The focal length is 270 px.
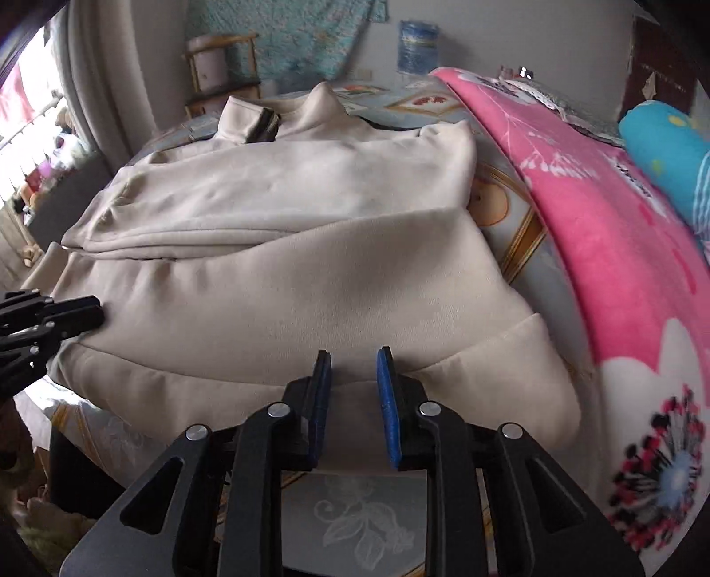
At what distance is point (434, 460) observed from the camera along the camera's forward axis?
0.065 metres

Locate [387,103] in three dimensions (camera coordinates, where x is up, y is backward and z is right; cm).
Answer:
(34.6, -40.7, 6.4)

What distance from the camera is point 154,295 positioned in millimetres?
150

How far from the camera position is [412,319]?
134 mm

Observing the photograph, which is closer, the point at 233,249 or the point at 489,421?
the point at 489,421

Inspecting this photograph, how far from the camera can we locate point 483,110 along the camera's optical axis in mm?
363

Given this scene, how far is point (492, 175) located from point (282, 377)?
249mm

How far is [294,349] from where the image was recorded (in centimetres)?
13.1

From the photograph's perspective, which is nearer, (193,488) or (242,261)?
(193,488)

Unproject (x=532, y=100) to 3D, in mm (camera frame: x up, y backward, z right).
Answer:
(510, -464, 476)

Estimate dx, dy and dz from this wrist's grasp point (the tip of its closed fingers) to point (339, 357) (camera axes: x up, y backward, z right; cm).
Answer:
(0.6, 0.0, -0.7)

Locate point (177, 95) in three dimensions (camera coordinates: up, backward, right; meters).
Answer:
(1.276, -1.131, -1.125)

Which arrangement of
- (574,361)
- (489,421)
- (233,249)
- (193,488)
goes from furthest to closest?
(233,249), (574,361), (489,421), (193,488)

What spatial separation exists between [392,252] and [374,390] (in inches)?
2.86

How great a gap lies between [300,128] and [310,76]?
162.7 cm

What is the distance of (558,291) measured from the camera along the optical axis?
0.149m

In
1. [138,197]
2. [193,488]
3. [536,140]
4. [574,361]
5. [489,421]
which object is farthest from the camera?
[536,140]

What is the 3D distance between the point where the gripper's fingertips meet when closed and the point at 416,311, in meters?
0.042

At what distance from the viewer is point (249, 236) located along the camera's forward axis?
6.37 inches

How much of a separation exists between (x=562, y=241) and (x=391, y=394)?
0.753 feet

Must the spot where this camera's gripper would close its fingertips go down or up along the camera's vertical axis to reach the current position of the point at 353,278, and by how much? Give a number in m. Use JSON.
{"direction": "up", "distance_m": 0.045}

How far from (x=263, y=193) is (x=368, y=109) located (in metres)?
0.307

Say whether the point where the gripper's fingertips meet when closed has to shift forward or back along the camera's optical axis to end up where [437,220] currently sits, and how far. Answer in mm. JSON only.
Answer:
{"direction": "forward", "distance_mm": 21}

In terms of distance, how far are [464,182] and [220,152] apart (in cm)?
26.0

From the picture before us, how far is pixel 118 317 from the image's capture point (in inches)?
5.48

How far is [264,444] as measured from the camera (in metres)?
0.062

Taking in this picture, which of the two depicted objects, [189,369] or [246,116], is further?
[246,116]
